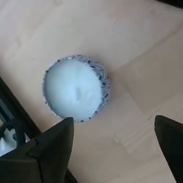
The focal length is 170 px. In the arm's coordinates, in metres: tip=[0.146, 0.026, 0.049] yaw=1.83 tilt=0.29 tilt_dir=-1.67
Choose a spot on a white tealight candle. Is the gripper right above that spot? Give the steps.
White tealight candle: pixel (77, 89)
Going straight down, the gripper lands at: (124, 97)
Error right in the image ≈ -0.038 m
Error up in the image ≈ 0.012 m
Image right, in the arm's axes = (cos(yaw), sin(yaw)) = (cos(1.83), sin(1.83)) = (-0.256, 0.967)
Image up, in the arm's axes = (-sin(yaw), cos(yaw)) = (-0.967, -0.256)
Move = error right × image right + error up × image up = -0.038 × (-0.256, 0.967) + 0.012 × (-0.967, -0.256) = (-0.002, -0.040) m
Goal = tip + move = (0.146, 0.026) + (-0.002, -0.040) = (0.144, -0.014) m
Length of the move = √((-0.002)² + (-0.040)²) = 0.040 m
Lined up (within 0.02 m)? 0.040 ≥ 0.02, so no
